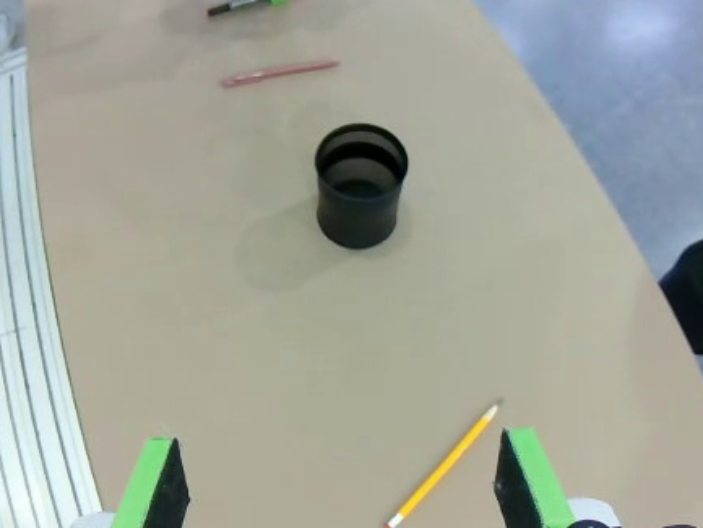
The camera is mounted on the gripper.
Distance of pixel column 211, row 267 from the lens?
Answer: Somewhere near 58 centimetres.
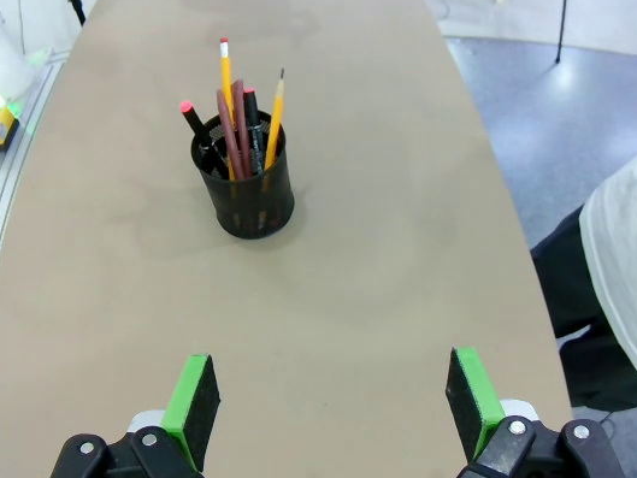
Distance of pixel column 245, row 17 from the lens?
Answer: Somewhere near 62 centimetres.
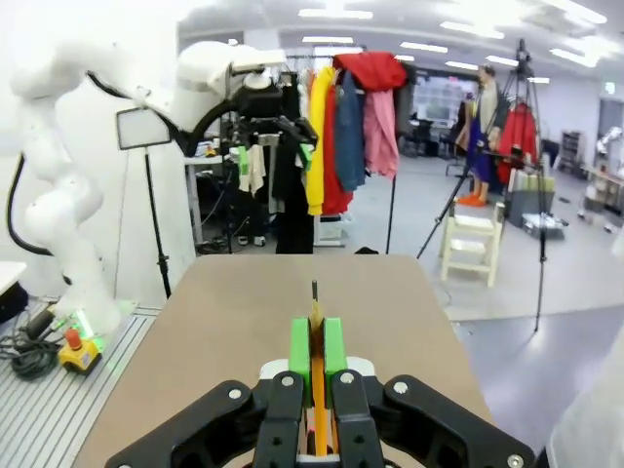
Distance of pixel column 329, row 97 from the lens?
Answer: Somewhere near 171 centimetres.
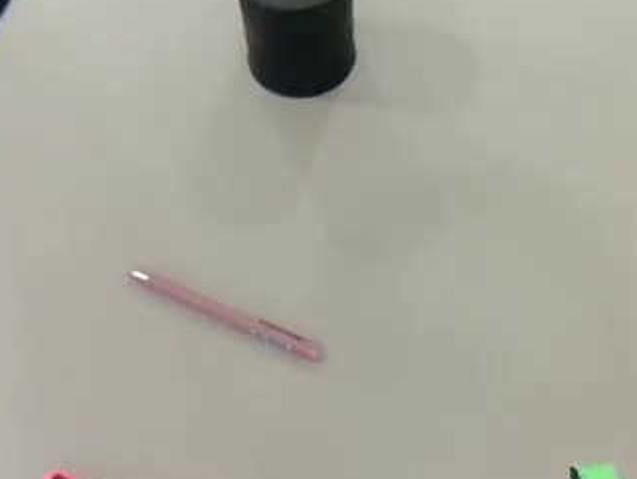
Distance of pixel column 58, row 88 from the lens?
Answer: Somewhere near 55 centimetres.
